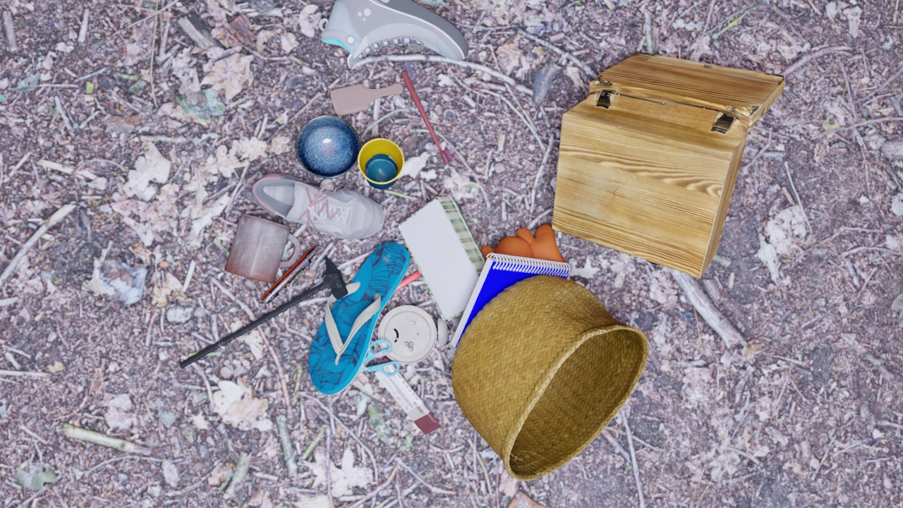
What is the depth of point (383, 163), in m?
1.11
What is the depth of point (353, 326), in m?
1.11
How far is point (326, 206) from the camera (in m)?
1.07
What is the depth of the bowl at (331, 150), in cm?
116.9
